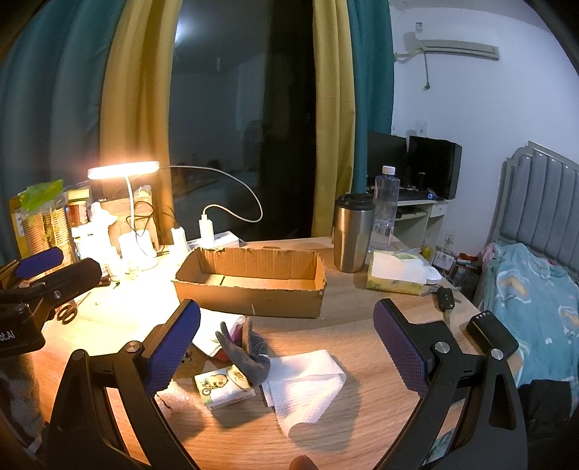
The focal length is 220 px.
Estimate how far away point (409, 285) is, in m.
0.387
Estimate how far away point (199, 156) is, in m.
0.829
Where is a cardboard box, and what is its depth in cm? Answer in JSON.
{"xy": [246, 281], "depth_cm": 46.0}
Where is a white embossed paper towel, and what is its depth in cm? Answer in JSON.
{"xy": [302, 384], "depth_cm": 23.5}
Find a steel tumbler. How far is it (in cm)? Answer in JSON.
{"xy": [353, 209], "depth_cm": 42.7}
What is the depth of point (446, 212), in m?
1.614
